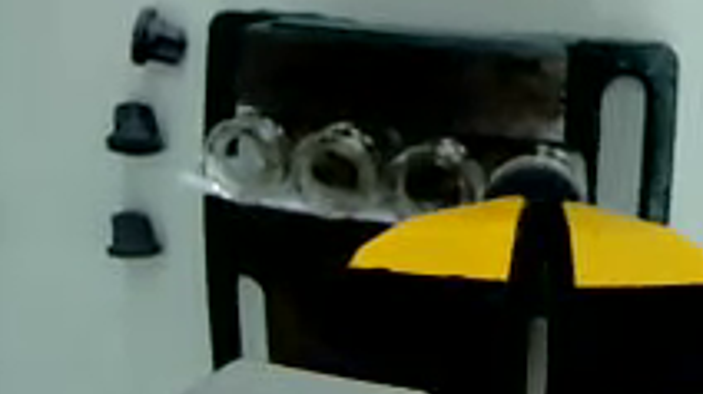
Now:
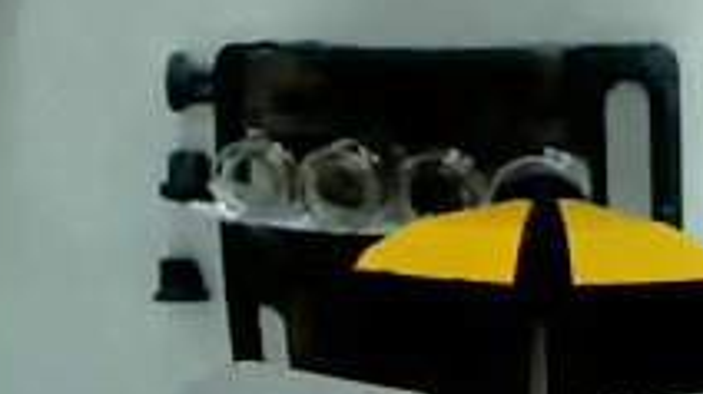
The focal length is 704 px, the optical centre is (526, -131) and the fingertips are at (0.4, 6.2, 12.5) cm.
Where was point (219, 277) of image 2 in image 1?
[195, 244]
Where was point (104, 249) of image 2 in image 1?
[77, 231]
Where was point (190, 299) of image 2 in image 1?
[148, 255]
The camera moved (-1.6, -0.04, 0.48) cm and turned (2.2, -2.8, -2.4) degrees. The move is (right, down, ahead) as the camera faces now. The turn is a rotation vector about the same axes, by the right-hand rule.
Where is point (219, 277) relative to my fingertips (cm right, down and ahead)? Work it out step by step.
In image 1: (195, 244)
Lens distortion: too large to triangulate
Depth by eye ~ 18.4 cm
Right of the camera ~ -9.9 cm
Down from the camera ~ 13.2 cm
From the fingertips = (right, down, depth) - fingertips = (-9.9, 13.2, 18.4) - (0.4, 6.2, 12.5) = (-10.3, 7.0, 5.9) cm
Is that point where the fingertips would close? no
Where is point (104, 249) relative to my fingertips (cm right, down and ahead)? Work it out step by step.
In image 1: (77, 231)
Lens distortion: too large to triangulate
Depth by eye ~ 18.8 cm
Right of the camera ~ -14.8 cm
Down from the camera ~ 13.4 cm
From the fingertips = (right, down, depth) - fingertips = (-14.8, 13.4, 18.8) - (0.4, 6.2, 12.5) = (-15.2, 7.2, 6.3) cm
Is that point where the fingertips would close? no
